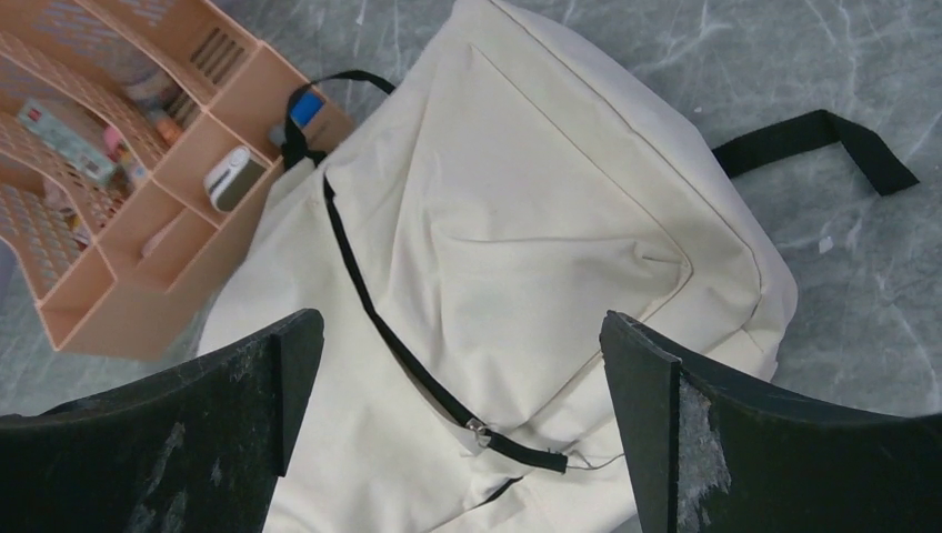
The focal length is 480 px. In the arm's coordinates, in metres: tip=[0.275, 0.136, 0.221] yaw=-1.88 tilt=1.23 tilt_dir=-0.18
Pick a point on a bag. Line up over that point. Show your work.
Bag: pixel (521, 205)
Going straight down, the gripper lands at: (559, 376)
Error right in the picture ≈ -0.012 m
Error up in the picture ≈ 0.098 m
Picture right, in the arm's axes = (cos(yaw), sin(yaw)) = (cos(-1.88), sin(-1.88)) = (-0.304, -0.953)
Picture up, in the arm's axes = (-sin(yaw), cos(yaw)) = (0.953, -0.304)
Move = error right * picture right + error up * picture up = -0.012 * (-0.304, -0.953) + 0.098 * (0.953, -0.304) = (0.097, -0.018) m
Target = tip + move = (0.275, 0.136) + (0.097, -0.018) = (0.372, 0.118) m
Distance to move = sqrt(0.097^2 + (-0.018)^2) = 0.099 m
Already lined up (within 0.02 m)? 0.099 >= 0.02, so no
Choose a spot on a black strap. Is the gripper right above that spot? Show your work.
Black strap: pixel (802, 133)
Going straight down, the gripper lands at: (559, 376)
Error right in the picture ≈ 0.169 m
Error up in the picture ≈ 0.167 m
Picture right, in the arm's axes = (cos(yaw), sin(yaw)) = (cos(-1.88), sin(-1.88)) = (-0.304, -0.953)
Picture up, in the arm's axes = (-sin(yaw), cos(yaw)) = (0.953, -0.304)
Move = error right * picture right + error up * picture up = 0.169 * (-0.304, -0.953) + 0.167 * (0.953, -0.304) = (0.108, -0.212) m
Target = tip + move = (0.275, 0.136) + (0.108, -0.212) = (0.383, -0.076) m
Distance to move = sqrt(0.108^2 + (-0.212)^2) = 0.238 m
Lined up (within 0.02 m)? 0.238 >= 0.02, so no
